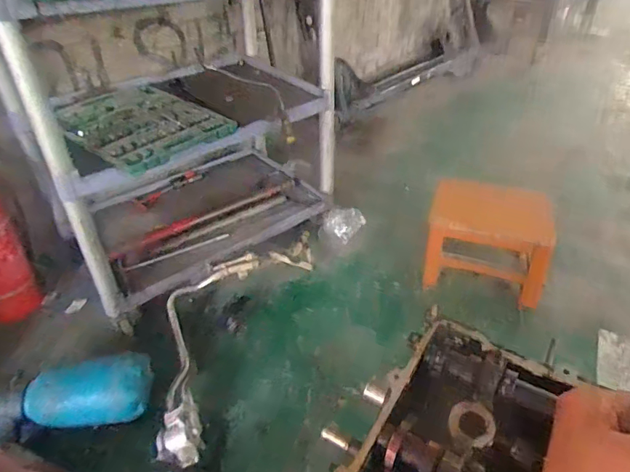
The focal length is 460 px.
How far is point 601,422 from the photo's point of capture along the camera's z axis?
266 millimetres

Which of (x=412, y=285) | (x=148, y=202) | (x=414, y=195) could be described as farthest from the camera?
(x=414, y=195)

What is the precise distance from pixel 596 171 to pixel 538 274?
84.2cm

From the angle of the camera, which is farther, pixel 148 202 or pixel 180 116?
pixel 148 202

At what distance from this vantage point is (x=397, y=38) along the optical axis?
7.681 feet

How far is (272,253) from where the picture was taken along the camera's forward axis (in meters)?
1.229

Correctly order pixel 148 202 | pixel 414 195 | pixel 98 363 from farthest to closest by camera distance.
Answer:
pixel 414 195, pixel 148 202, pixel 98 363

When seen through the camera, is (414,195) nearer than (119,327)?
No

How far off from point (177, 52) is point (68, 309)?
2.799 feet

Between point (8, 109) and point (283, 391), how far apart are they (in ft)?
2.954

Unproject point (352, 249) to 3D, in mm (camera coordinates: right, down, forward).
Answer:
(118, 39, 1409)

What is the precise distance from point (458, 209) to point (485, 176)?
0.657m

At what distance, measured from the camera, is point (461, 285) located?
1180 mm

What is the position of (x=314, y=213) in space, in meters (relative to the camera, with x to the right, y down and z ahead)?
(0.000, -0.071, 1.386)

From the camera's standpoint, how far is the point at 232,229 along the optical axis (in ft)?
4.042

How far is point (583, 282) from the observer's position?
4.219 feet

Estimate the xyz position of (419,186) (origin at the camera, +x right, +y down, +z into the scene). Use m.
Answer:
(0.408, -0.194, 1.748)

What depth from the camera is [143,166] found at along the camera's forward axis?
3.056 ft

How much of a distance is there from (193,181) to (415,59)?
5.308ft

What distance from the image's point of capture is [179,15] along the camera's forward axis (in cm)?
140.7

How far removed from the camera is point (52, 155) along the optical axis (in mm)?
836

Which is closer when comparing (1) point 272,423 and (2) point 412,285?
(1) point 272,423

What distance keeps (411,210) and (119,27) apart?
3.515 ft
